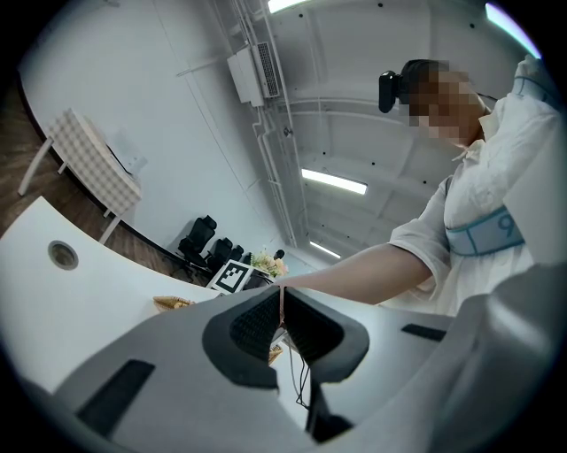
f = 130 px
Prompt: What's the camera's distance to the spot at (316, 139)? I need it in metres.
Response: 2.469 metres or so.

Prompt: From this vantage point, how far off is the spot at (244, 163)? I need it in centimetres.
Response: Depth: 268.4 centimetres.

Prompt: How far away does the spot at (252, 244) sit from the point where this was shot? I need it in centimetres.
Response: Somewhere near 397.1 centimetres.

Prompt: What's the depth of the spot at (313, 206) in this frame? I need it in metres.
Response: Approximately 4.411 metres.

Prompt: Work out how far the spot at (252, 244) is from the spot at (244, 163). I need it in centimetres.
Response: Just about 234.0 centimetres.

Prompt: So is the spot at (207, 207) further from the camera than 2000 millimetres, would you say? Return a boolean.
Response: true

